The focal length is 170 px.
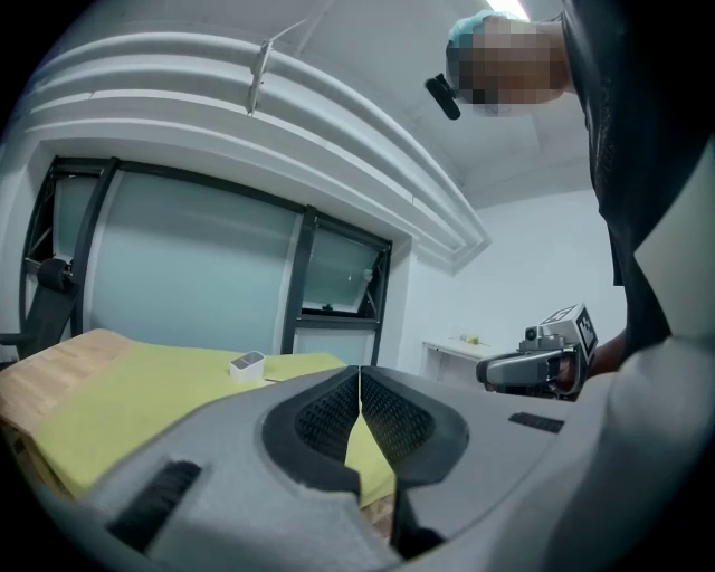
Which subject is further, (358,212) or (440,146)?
(440,146)

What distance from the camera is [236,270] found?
102.9 cm

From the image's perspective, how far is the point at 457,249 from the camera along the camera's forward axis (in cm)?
206.8

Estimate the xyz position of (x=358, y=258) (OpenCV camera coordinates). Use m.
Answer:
(0.007, -0.263, 1.717)

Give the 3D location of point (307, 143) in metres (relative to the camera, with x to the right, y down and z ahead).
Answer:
(-0.303, -0.862, 0.834)

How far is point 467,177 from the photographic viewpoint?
203.8 centimetres

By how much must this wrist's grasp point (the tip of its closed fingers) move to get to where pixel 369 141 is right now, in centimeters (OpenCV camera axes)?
(6.3, -90.5, 71.7)

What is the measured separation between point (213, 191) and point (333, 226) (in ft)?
3.15

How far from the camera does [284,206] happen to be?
1.17m

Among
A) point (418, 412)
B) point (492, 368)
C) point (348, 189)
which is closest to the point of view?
point (418, 412)

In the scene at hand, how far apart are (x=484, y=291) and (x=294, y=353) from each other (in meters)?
2.12

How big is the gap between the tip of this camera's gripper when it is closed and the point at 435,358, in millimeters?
2172

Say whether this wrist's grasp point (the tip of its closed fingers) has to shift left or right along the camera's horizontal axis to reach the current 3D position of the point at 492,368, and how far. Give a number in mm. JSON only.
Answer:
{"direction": "right", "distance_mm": 134}

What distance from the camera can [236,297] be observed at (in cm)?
102.8

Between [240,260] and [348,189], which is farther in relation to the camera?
[348,189]

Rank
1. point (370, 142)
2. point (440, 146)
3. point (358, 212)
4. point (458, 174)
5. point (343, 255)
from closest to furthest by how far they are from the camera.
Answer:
point (370, 142), point (358, 212), point (343, 255), point (440, 146), point (458, 174)

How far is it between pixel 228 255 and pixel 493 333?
8.514 ft

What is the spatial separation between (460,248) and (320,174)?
194.1cm

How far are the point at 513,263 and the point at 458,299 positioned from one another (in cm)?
79.4

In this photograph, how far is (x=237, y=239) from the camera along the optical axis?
1027mm

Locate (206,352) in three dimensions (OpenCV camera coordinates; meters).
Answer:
(-0.728, 0.330, 0.619)

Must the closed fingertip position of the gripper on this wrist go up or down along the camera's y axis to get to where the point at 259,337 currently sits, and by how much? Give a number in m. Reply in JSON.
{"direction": "down", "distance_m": 0.345}

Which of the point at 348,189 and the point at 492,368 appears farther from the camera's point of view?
the point at 348,189

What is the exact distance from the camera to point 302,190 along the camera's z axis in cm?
103.5

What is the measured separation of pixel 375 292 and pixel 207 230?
61.18 inches

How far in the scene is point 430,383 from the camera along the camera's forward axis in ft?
0.27

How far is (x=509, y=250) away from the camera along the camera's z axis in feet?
5.03
